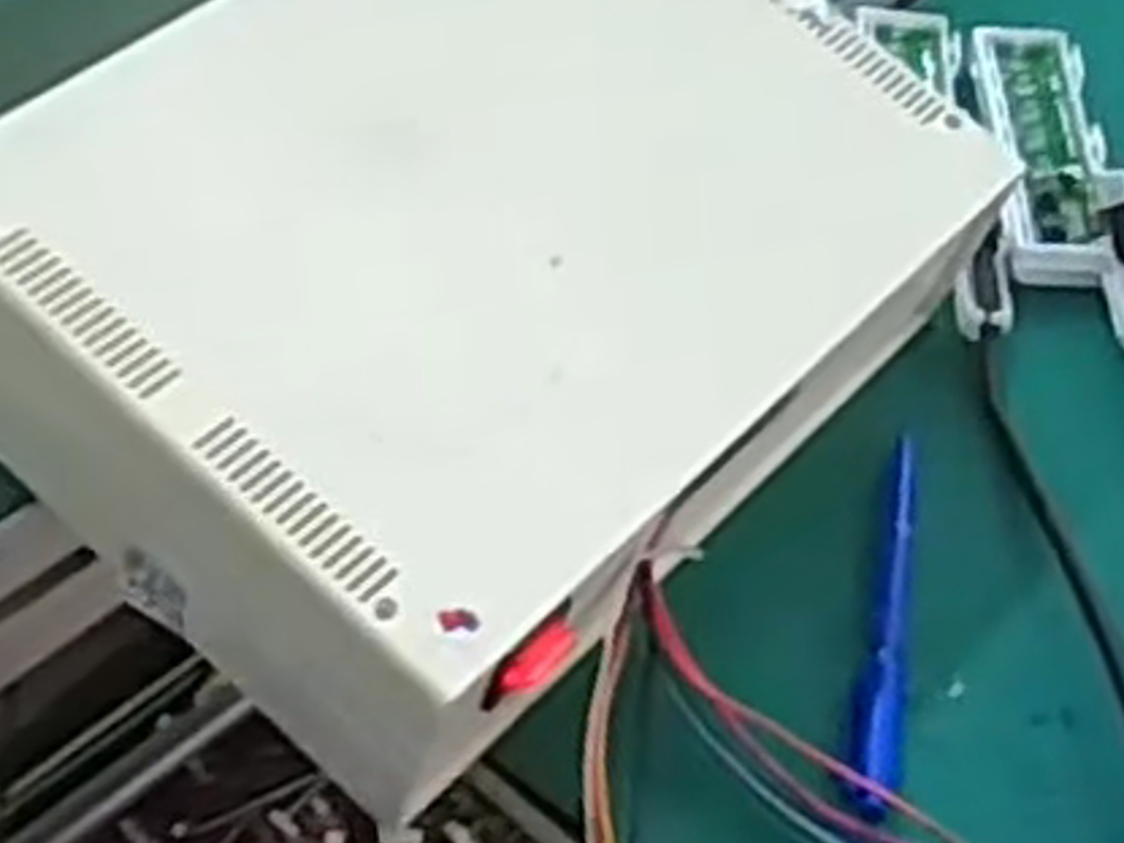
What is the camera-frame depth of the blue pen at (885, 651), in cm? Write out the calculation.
Edges: (898, 436), (875, 824)
True size parallel to the image plane ≈ 10.8 cm
Size in the image = √((898 − 875)² + (824 − 436)²) = 389 px
Focal length ≈ 1870 px
Depth = focal length × true size / size in the image = 1870 × 10.8 / 389 = 51.9 cm
